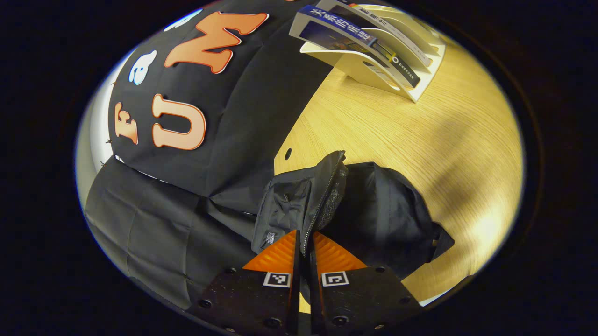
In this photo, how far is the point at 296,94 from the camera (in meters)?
0.54

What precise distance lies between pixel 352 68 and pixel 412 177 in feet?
0.86

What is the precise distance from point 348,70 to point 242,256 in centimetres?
95.3

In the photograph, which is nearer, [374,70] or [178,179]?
[374,70]

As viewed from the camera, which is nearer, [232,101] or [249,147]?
[232,101]

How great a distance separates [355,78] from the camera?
29.5 cm

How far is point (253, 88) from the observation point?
1.546 feet

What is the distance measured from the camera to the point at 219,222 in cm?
75.7

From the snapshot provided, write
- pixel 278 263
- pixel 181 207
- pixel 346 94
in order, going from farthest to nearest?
pixel 181 207, pixel 346 94, pixel 278 263

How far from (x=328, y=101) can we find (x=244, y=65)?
34.8cm

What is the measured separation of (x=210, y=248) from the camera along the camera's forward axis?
59.0 cm

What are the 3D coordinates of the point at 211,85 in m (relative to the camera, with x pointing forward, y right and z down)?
(0.405, -0.327, -0.369)

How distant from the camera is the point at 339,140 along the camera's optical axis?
0.35 metres

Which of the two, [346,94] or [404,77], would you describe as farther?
[346,94]

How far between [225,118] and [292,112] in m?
0.29

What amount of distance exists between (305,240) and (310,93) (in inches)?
24.41

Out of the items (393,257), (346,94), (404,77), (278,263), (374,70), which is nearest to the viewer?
(278,263)

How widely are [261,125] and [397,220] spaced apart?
2.047ft

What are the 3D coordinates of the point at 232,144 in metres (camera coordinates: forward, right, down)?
(0.648, -0.311, -0.143)

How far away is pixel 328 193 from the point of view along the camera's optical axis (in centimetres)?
12.5

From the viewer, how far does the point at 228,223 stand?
780 millimetres

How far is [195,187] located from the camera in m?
0.80

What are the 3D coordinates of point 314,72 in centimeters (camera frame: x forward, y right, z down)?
(47.1, 6.3, -45.1)
